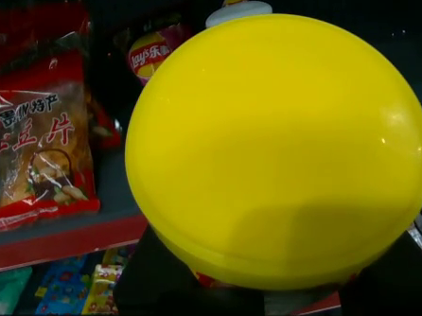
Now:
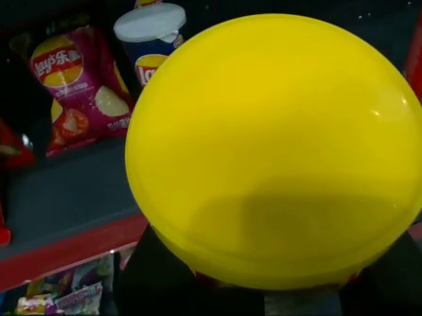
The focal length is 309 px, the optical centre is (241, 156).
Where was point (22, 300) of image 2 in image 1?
[98, 267]
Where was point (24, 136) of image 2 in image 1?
[116, 121]
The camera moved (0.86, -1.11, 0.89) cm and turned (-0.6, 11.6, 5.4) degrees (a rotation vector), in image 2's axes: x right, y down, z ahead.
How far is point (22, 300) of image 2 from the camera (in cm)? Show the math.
Match in image 1: (98, 267)
Lens distortion: small
Corrected for the turn = (98, 267) rotated by (0.6, -11.6, -5.4) degrees = (27, 294)
Disparity in y = 294 − 300 = -6 px, too small to triangulate
Depth ≈ 73.8 cm
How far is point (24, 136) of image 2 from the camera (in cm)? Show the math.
Match in image 1: (116, 121)
Lens distortion: small
Corrected for the turn = (116, 121) rotated by (0.6, -11.6, -5.4) degrees = (32, 130)
Disparity in x = 32 − 24 = 8 px, too small to triangulate
Depth ≈ 50.2 cm
